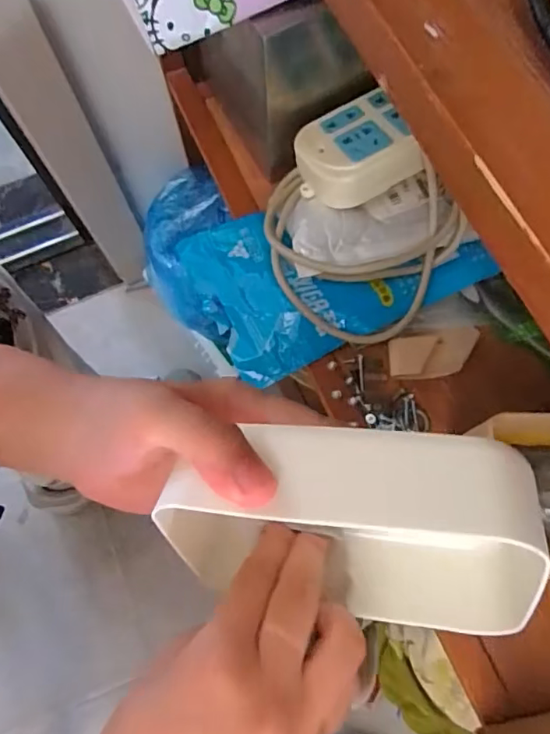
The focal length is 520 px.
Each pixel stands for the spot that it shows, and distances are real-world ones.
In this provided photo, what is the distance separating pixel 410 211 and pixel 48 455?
318 mm

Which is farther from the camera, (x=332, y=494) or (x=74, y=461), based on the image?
(x=74, y=461)

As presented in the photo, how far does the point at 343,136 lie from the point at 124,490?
0.30m

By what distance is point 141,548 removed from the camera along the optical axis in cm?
69.4

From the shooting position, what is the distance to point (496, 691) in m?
0.34

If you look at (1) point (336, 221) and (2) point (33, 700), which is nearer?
(1) point (336, 221)

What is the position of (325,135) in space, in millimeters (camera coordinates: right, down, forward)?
(38, -175, 394)

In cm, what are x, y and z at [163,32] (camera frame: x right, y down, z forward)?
(-6.9, -20.7, 32.2)

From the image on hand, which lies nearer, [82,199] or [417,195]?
[417,195]

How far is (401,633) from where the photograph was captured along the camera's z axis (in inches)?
21.41

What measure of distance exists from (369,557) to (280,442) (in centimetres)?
8.8

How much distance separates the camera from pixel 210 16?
324 millimetres

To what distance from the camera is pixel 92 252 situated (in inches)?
33.44

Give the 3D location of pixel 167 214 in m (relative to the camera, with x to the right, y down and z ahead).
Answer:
(-0.124, -0.176, 0.600)

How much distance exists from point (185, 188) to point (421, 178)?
11.71 inches

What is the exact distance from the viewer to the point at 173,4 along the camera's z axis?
1.040 ft

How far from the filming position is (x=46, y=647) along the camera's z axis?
66.6 cm

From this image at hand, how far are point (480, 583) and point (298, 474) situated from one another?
0.10m

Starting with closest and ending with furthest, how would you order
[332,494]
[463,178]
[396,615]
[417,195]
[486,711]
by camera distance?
[463,178] → [332,494] → [396,615] → [486,711] → [417,195]

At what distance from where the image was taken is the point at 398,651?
1.784 ft

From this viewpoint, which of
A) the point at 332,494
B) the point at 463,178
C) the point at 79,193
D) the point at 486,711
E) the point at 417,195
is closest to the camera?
the point at 463,178

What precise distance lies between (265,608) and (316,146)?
0.33 metres

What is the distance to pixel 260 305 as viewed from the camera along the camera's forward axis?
42.3 cm
